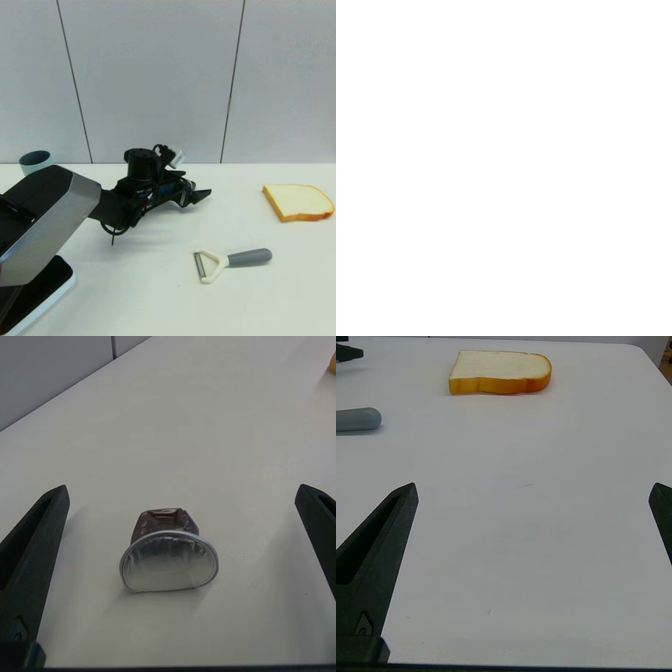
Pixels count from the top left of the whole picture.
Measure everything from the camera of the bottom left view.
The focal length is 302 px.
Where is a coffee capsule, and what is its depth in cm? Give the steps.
Position in the image: (168, 555)
Edge pixels: (124, 553), (212, 546)
Size in pixels = sqrt((212 - 124)^2 + (553 - 546)^2) = 88 px
Physical size: about 3.1 cm
Distance from the camera = focal length * physical size / size in pixels = 302 * 3.1 / 88 = 10.6 cm
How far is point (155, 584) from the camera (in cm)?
11.5
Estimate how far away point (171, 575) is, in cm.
11.2
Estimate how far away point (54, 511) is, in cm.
10.5
